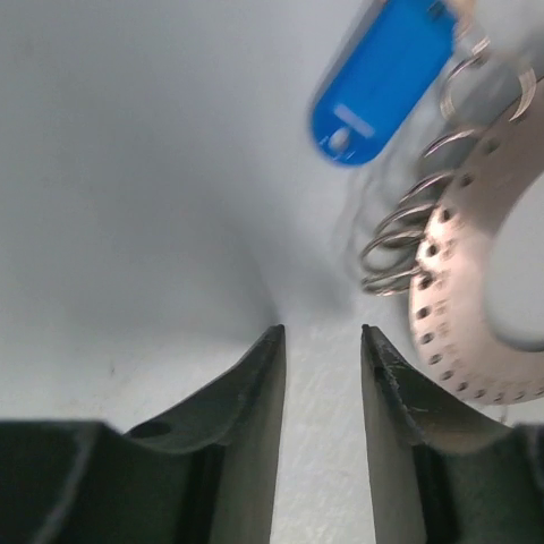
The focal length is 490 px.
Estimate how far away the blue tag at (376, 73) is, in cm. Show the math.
Real span ≈ 2.1 cm
Edge pixels: (350, 55), (416, 102)
Span in pixels = √((416 − 350)² + (102 − 55)²) = 81 px
Distance from the camera = focal length × real span ÷ span in pixels = 490 × 2.1 ÷ 81 = 12.7 cm
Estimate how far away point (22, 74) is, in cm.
9.8
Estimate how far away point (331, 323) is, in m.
0.153
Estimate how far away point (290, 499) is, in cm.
18.4
